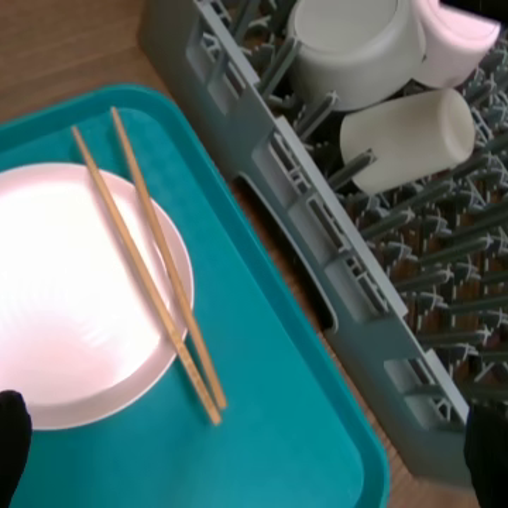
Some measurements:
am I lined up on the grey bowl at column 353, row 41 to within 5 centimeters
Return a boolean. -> false
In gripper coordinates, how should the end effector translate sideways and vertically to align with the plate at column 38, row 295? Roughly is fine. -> left: 15 centimeters, then down: 10 centimeters
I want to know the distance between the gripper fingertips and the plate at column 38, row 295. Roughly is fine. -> around 28 centimeters
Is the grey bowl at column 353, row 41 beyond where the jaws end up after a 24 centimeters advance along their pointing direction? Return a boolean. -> true
